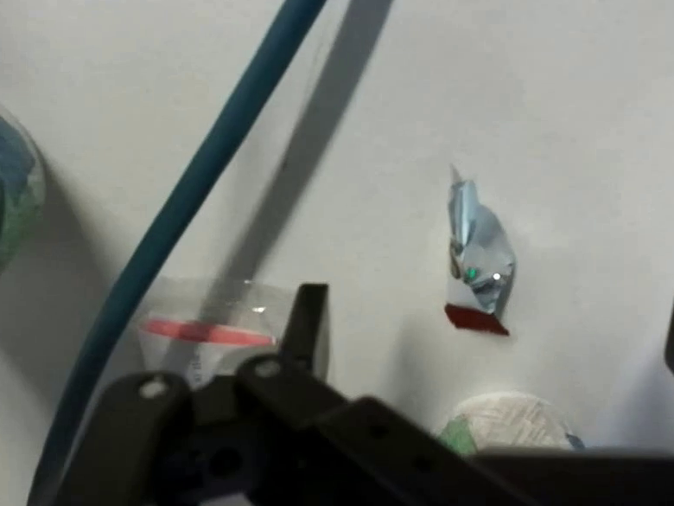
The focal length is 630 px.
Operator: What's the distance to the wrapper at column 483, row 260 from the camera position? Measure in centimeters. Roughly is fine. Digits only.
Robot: 19
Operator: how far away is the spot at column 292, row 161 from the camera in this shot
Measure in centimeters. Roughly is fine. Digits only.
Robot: 19
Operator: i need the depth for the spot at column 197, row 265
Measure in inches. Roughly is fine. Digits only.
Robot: 8
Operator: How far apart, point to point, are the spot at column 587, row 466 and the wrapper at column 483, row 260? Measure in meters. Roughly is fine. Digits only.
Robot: 0.11
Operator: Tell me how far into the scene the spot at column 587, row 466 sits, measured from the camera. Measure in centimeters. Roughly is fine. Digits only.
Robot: 9
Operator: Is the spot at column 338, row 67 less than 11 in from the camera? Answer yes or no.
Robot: Yes.
